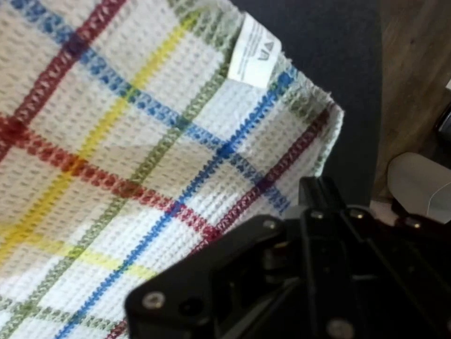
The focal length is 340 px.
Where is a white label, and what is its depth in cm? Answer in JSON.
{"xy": [255, 52], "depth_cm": 17.0}
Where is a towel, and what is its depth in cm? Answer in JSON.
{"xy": [109, 155], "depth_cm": 16.0}
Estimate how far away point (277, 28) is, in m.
0.172
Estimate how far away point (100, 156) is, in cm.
15.9
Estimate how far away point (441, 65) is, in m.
1.298
